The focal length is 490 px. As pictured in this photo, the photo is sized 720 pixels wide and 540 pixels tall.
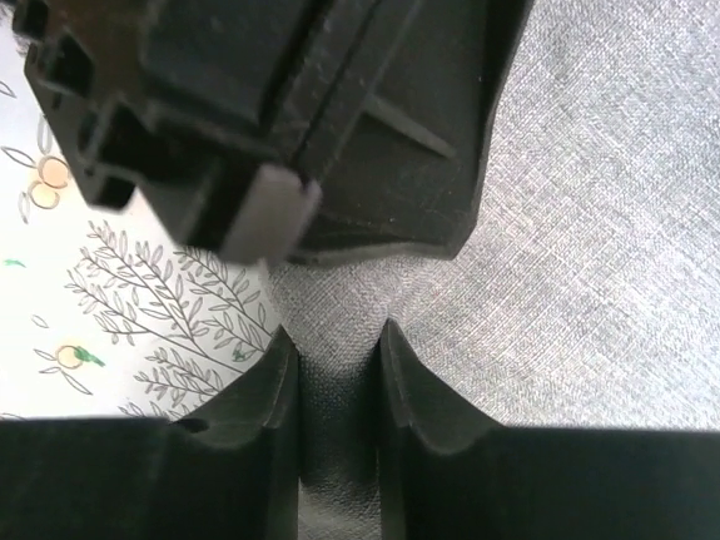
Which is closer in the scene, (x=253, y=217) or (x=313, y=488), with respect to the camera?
(x=253, y=217)

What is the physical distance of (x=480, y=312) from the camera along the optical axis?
5.91 inches

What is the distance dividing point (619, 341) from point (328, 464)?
0.095m

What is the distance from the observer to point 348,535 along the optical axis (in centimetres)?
13.6

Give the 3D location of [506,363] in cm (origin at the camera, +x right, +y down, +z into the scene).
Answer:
(4.5, 2.9, 15.2)

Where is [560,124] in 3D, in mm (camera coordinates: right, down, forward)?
(57, -42, 142)

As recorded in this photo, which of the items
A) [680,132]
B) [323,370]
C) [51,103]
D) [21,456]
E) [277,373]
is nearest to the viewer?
[21,456]

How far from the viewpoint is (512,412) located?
6.09 inches

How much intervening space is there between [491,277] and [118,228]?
0.114m

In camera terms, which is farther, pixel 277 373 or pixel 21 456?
pixel 277 373

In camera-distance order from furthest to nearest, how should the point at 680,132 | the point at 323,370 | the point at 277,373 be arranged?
the point at 680,132, the point at 323,370, the point at 277,373

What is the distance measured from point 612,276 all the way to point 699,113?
51 mm

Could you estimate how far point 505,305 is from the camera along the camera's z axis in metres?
0.150

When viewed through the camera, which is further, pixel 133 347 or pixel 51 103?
pixel 133 347

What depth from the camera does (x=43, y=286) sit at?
152 mm

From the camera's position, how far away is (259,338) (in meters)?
0.155

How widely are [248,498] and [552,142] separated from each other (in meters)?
0.128

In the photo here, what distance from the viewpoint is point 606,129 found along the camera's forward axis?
0.142 m

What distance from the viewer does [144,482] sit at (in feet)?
0.110

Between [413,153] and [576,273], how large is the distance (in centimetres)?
8.4

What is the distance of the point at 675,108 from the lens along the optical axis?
0.141 meters

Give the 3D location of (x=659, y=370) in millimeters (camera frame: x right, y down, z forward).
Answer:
(92, 31, 153)

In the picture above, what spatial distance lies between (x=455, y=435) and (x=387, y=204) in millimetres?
59
